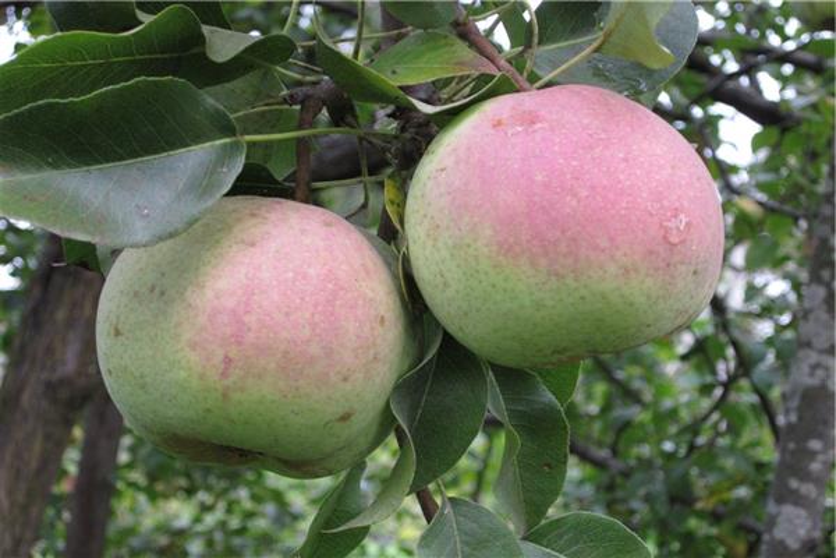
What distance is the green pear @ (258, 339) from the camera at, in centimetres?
42.3 centimetres
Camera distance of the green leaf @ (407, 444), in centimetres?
45.8 centimetres
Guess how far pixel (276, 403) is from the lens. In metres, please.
0.426 metres
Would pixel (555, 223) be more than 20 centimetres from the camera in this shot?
yes
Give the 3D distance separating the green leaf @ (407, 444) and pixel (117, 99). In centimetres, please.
11.9 centimetres
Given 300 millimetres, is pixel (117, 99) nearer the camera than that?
no
